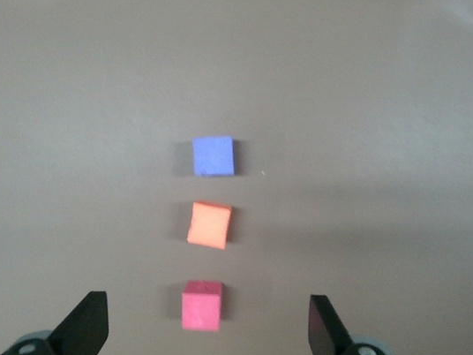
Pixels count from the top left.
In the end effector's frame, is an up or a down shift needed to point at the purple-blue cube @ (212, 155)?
For pointing at the purple-blue cube @ (212, 155), the required vertical shift in the gripper frame is up.
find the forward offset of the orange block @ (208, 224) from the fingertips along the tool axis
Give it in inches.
15.7 in forward.
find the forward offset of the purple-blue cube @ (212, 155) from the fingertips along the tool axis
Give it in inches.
14.8 in forward.
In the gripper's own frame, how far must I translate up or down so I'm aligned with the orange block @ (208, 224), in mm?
The up/down offset of the orange block @ (208, 224) from the tool axis, in the gripper frame, is 39 mm down.
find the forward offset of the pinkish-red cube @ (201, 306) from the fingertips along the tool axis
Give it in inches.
14.7 in forward.
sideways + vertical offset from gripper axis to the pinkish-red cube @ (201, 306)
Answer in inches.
To line the gripper up with the pinkish-red cube @ (201, 306) in its own frame, it should move 1.4 in to the left and 6.6 in down.
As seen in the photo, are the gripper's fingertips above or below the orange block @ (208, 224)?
In the photo, the gripper's fingertips are below the orange block @ (208, 224).
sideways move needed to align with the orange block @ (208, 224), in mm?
26 mm to the left to line up with the orange block @ (208, 224).
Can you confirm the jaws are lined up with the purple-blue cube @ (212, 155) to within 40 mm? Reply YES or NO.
NO.
